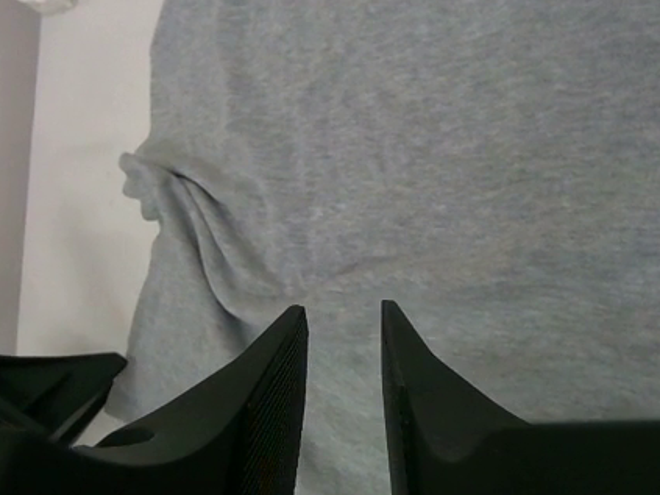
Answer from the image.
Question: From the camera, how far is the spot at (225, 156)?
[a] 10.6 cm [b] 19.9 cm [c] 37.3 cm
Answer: c

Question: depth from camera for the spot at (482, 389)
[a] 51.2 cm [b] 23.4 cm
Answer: b

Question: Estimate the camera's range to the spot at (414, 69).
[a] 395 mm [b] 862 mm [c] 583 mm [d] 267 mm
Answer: d

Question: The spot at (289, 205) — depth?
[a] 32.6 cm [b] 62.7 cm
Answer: a

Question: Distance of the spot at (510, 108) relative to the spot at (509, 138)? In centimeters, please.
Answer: 1.1 cm

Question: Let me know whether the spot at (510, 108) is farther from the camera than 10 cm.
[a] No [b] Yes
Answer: b

